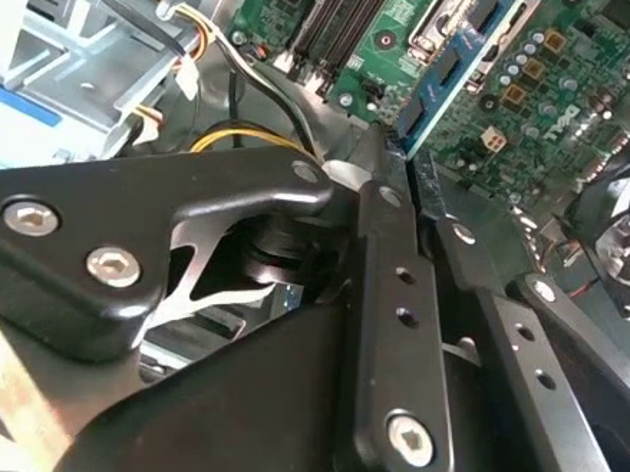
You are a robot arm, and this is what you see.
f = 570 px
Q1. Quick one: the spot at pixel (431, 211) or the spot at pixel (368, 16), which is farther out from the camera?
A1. The spot at pixel (368, 16).

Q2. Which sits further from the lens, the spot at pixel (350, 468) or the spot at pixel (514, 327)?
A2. The spot at pixel (514, 327).

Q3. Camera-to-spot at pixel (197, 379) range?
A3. 2.8in.

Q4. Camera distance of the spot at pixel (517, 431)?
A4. 3.0in.

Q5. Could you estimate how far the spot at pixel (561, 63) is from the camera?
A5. 12.5in.

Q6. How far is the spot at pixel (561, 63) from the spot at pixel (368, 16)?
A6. 4.6in.

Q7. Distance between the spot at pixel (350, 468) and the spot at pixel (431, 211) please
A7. 3.0in.

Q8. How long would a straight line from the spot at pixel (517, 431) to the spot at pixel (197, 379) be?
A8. 1.7in.

